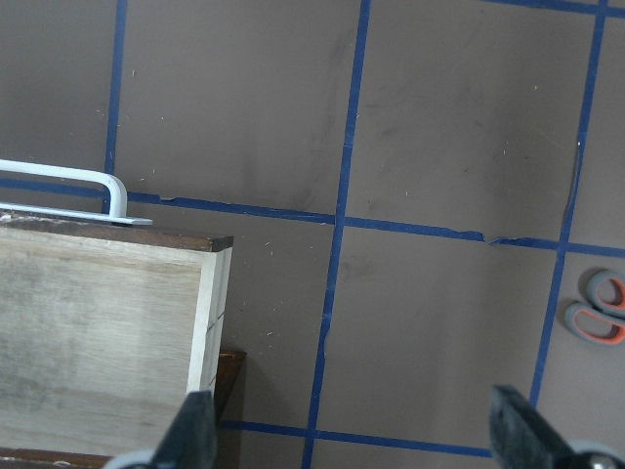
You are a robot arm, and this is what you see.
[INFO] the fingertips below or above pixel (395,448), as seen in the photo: Above
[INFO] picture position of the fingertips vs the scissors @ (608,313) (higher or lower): Lower
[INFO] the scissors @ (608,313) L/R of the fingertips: Right
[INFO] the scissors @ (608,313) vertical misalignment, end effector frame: Down: 6.0 centimetres
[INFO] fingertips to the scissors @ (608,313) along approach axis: 32.7 centimetres
